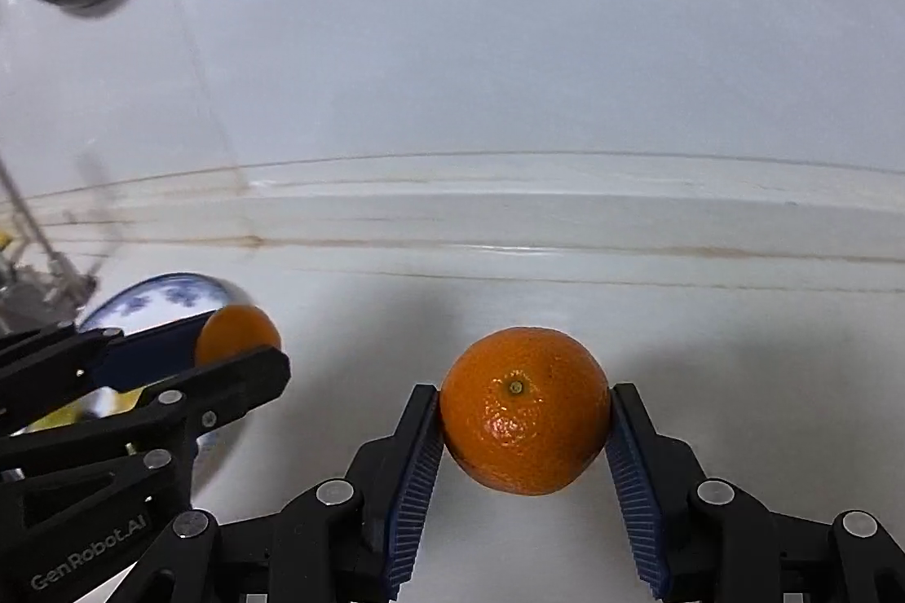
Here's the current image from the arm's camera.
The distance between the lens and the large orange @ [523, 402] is 4.0 in.
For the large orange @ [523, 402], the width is 1.5 in.
